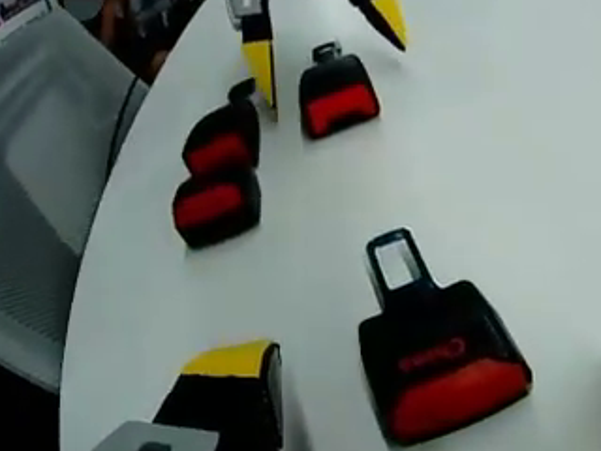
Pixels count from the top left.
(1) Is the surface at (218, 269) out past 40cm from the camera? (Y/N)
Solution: N
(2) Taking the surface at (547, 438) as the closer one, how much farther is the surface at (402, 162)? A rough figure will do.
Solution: 12cm
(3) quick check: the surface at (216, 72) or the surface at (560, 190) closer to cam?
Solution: The surface at (560, 190)
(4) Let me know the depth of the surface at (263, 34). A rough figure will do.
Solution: 27cm
